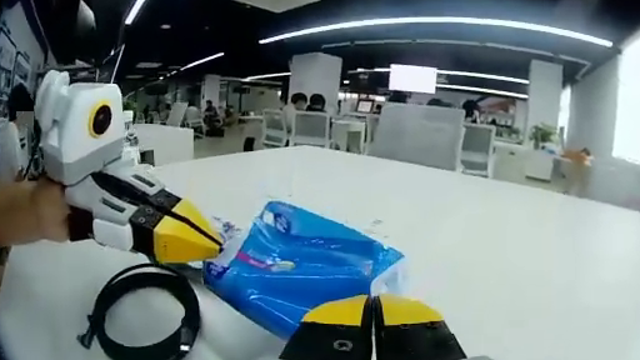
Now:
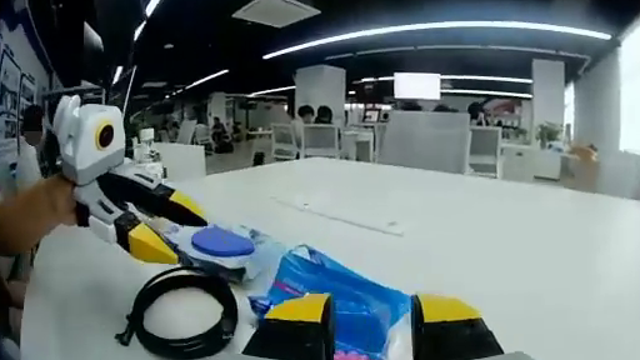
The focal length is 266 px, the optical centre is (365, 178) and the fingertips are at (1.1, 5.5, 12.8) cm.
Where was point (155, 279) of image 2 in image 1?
[119, 276]
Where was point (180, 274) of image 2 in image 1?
[146, 271]
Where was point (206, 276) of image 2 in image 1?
[173, 275]
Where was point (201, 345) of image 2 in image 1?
[160, 355]
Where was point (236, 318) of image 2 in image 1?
[198, 325]
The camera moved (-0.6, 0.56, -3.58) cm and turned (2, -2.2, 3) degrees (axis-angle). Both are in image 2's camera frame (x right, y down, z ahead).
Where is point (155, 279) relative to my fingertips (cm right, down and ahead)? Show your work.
Match in image 1: (119, 276)
Lens distortion: too large to triangulate
Estimated depth: about 21.0 cm
Right of the camera: about -23.4 cm
Down from the camera: about 11.3 cm
Offset = (right, down, depth) - fingertips = (-23.4, 11.3, 21.0) - (1.1, 5.5, 12.8) = (-24.5, 5.8, 8.2) cm
Between the fingers? no
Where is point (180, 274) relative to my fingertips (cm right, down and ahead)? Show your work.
Match in image 1: (146, 271)
Lens distortion: too large to triangulate
Estimated depth: about 24.1 cm
Right of the camera: about -21.8 cm
Down from the camera: about 11.3 cm
Offset = (right, down, depth) - fingertips = (-21.8, 11.3, 24.1) - (1.1, 5.5, 12.8) = (-22.9, 5.8, 11.3) cm
Between the fingers? no
